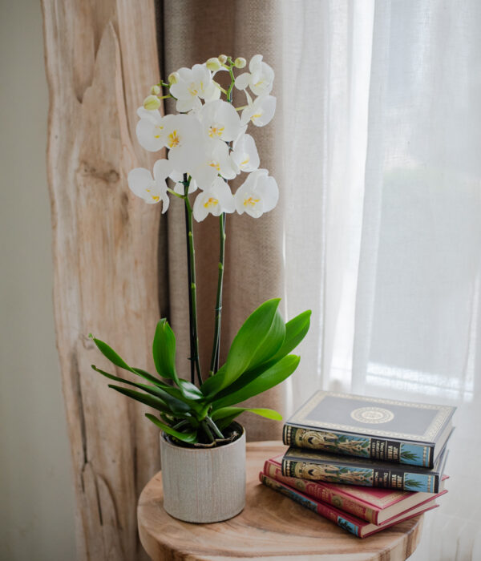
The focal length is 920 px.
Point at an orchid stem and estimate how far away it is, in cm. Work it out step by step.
Position in the image: (220, 261)
Endpoints: (213, 374), (230, 59)
Span in the image = √((230 − 213)² + (374 − 59)²) = 315 px
Actual span ≈ 47.9 cm
Distance = focal length × actual span ÷ span in the image = 920 × 47.9 ÷ 315 = 139.9 cm
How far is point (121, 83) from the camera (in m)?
1.655
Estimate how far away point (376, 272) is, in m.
1.624
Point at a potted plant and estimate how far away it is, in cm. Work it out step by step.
Position in the image: (264, 330)
Endpoints: (206, 519), (212, 61)
Span in the image = √((212 − 206)² + (519 − 61)²) = 458 px
Actual span ≈ 66.2 cm
Distance = focal length × actual span ÷ span in the image = 920 × 66.2 ÷ 458 = 133.0 cm
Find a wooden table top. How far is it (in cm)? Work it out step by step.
Position in the image: (264, 528)
Endpoints: (137, 518), (418, 540)
Span in the image = √((418 − 137)² + (540 − 518)²) = 282 px
Actual span ≈ 41.3 cm
Distance = focal length × actual span ÷ span in the image = 920 × 41.3 ÷ 282 = 134.7 cm
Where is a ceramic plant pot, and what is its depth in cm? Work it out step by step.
Position in the image: (204, 480)
Endpoints: (163, 486), (244, 474)
Span in the image = √((244 − 163)² + (486 − 474)²) = 82 px
Actual span ≈ 12.2 cm
Distance = focal length × actual span ÷ span in the image = 920 × 12.2 ÷ 82 = 136.9 cm
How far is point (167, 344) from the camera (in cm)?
133.1
